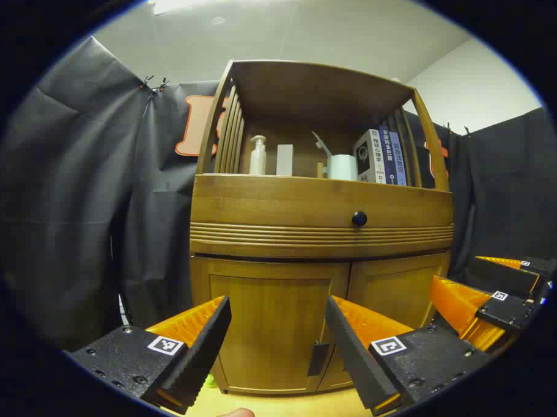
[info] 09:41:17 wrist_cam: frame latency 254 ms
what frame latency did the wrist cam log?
it logged a frame latency of 254 ms.
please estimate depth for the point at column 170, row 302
0.593 metres
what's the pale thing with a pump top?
it's a pump bottle, like the kind used for soap or lotion.
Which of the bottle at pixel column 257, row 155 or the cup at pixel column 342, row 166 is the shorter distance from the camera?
the cup
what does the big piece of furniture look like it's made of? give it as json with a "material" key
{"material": "wood"}
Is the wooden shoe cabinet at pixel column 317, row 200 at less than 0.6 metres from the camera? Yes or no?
yes
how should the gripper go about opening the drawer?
grip the round knob and pull it straight out slowly so the things on top don't tip over.
